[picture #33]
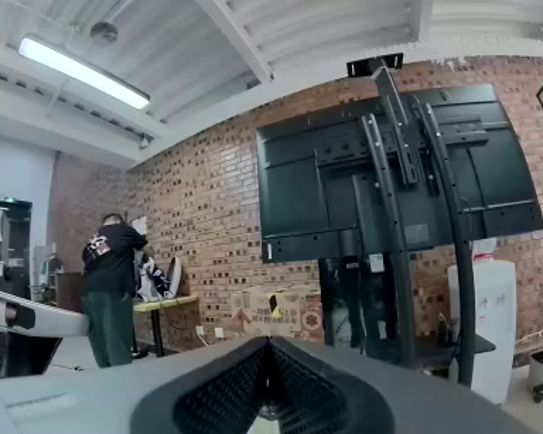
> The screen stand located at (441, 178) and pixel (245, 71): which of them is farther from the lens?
pixel (245, 71)
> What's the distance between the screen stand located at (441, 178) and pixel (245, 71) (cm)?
203 centimetres
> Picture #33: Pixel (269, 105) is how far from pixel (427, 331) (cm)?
212 centimetres
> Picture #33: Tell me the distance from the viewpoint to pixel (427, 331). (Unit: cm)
105 centimetres
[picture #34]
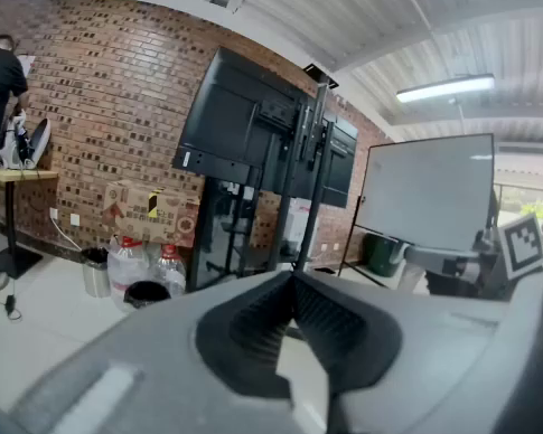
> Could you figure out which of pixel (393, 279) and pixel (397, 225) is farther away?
pixel (393, 279)
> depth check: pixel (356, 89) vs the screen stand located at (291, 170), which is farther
pixel (356, 89)
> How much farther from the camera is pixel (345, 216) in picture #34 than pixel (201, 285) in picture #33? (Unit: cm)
38 centimetres
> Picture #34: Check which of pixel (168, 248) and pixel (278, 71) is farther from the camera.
pixel (278, 71)
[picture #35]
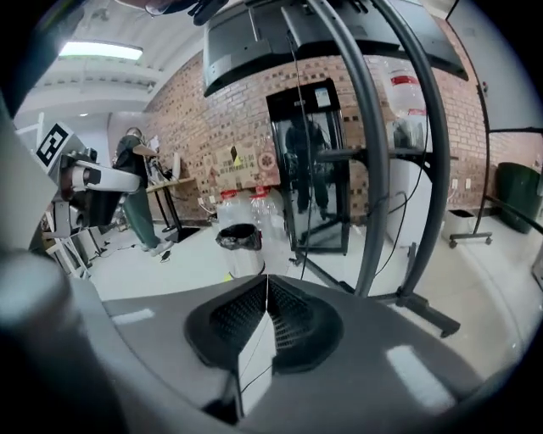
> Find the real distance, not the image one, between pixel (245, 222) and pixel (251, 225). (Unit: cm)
9 centimetres
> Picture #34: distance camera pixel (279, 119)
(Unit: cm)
71 centimetres
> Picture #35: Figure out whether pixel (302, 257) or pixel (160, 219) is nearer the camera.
pixel (302, 257)
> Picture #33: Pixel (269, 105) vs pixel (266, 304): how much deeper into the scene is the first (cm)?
65 centimetres
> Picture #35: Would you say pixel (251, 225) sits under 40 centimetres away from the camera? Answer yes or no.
no
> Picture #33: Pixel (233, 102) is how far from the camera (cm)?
196 centimetres
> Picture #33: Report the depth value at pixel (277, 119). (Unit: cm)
172 centimetres
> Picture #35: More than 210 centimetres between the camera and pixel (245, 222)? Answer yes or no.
no
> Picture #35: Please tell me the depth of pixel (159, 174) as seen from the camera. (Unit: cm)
113 centimetres
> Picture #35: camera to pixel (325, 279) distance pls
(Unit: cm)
51 centimetres
